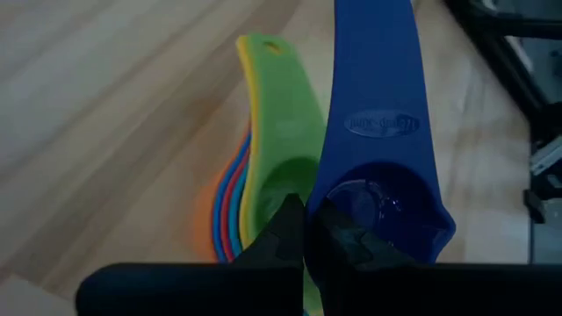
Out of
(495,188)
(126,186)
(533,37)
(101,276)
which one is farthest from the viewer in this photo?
(533,37)

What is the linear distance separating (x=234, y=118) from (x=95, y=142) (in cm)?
8.2

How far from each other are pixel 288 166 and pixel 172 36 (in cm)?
12.0

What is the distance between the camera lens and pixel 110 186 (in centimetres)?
14.6

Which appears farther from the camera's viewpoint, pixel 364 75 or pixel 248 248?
pixel 364 75

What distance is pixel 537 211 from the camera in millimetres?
429

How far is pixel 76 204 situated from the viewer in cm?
13.7

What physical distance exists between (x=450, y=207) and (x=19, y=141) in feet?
1.189

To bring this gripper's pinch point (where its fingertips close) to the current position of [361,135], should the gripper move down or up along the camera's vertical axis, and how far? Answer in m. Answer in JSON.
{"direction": "up", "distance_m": 0.028}

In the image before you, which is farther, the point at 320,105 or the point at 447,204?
the point at 447,204

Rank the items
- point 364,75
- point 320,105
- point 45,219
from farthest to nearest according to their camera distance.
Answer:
point 320,105 > point 45,219 > point 364,75

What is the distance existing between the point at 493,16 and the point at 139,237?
0.541 metres

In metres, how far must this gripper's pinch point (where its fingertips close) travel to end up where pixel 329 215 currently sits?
0.025

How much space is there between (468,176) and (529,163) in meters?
0.225

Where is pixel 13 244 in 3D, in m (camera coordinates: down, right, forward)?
(0.036, -0.117, 0.122)

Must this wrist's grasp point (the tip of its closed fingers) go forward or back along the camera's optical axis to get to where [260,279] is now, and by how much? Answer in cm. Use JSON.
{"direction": "back", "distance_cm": 7.5}

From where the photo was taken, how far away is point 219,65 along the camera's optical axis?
0.196m

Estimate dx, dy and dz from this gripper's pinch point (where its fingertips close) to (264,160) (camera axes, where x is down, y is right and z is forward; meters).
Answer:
(-0.019, -0.018, 0.020)

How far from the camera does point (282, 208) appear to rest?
0.090 meters

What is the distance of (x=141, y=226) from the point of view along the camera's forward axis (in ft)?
0.492

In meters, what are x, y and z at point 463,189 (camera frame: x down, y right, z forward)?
(0.034, 0.216, 0.338)

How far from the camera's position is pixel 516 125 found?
18.98 inches

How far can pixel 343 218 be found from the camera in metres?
0.083

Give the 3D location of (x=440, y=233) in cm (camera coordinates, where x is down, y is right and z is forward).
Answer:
(2.7, 5.8, 10.4)

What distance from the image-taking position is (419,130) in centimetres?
9.9

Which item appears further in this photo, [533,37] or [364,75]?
[533,37]

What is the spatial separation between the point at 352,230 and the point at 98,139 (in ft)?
0.457
